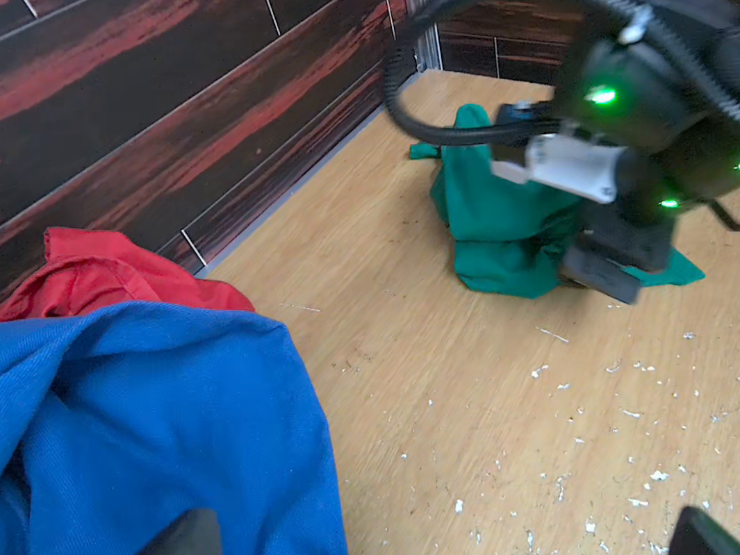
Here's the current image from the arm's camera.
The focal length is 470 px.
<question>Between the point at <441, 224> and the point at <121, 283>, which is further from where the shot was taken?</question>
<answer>the point at <441, 224></answer>
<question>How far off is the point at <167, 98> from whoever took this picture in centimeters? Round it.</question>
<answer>roughly 49 cm</answer>
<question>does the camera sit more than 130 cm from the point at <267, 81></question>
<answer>nope</answer>
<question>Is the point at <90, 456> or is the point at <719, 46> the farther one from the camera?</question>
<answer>the point at <90, 456></answer>
